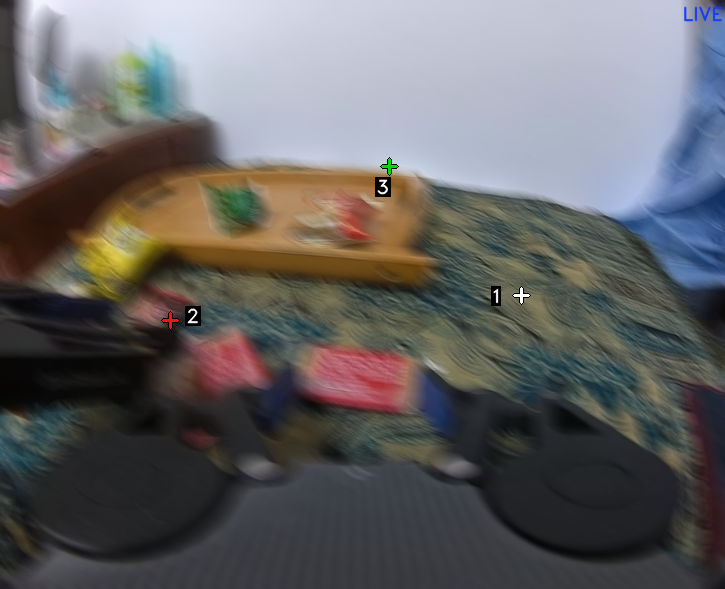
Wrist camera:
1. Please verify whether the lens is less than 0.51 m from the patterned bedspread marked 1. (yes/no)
Yes
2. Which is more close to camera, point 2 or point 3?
Point 2
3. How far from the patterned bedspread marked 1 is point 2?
0.254 m
